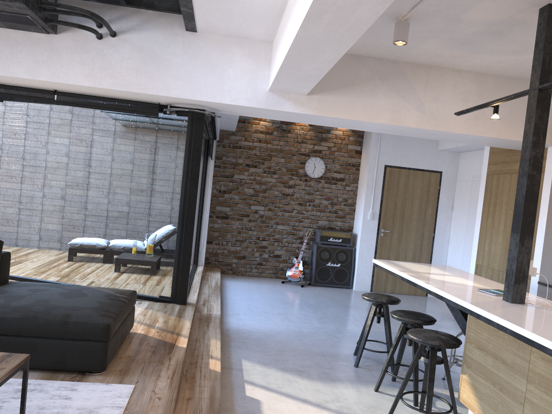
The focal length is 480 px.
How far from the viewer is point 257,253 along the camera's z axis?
26.9 feet

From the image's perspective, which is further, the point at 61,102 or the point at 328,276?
the point at 328,276

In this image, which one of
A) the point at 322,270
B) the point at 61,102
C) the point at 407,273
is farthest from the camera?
the point at 322,270

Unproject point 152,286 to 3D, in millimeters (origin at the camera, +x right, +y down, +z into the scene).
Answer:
(-1317, 771, 5109)

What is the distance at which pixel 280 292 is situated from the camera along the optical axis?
7.17m

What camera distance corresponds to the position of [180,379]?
324cm

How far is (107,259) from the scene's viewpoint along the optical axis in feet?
17.0

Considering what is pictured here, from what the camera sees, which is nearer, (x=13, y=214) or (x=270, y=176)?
(x=13, y=214)

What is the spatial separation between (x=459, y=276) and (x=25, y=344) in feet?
11.2

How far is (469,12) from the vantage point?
3347 mm

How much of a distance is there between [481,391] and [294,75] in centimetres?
261

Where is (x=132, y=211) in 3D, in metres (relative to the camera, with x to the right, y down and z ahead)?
(-1.54, -0.04, 5.13)

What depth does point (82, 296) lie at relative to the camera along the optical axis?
3.45 meters

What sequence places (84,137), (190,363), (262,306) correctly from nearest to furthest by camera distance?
(190,363)
(84,137)
(262,306)

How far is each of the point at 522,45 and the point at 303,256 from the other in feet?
16.9

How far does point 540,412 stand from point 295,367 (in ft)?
7.03

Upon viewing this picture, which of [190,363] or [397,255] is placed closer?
[190,363]

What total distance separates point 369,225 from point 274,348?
12.7 feet

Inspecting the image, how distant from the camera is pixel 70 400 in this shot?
104 inches

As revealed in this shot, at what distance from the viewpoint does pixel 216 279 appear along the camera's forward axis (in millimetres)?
7130

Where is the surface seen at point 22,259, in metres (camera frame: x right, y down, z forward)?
(-2.85, 0.51, 5.38)

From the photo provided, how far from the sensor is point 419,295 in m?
8.08

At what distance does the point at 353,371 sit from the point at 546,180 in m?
2.90
